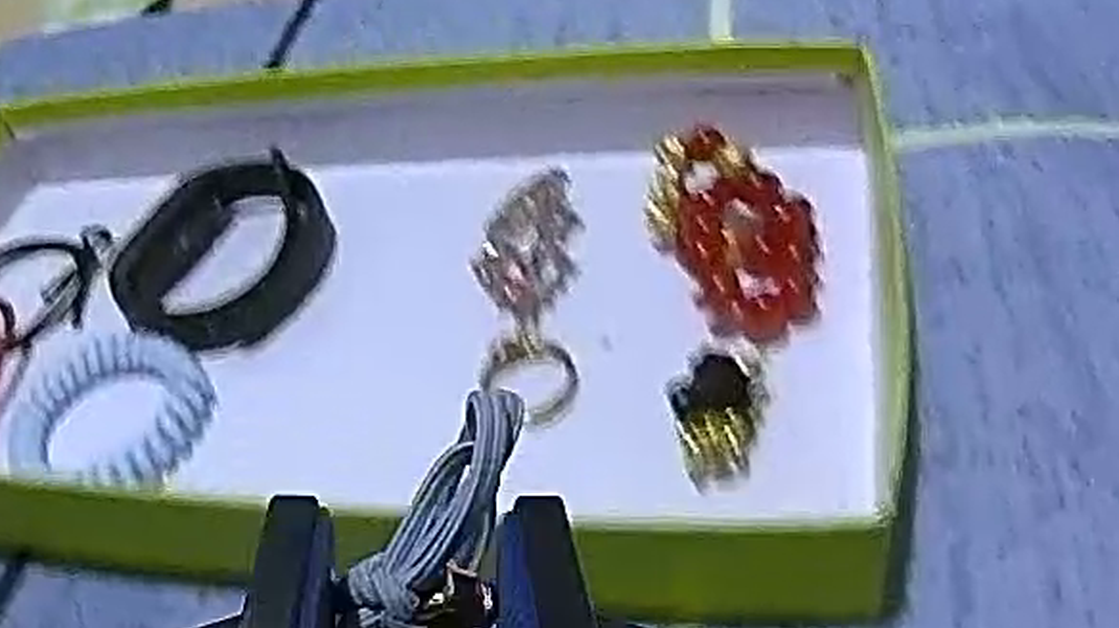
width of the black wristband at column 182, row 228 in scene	2.4in.
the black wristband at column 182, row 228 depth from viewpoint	13.0in.
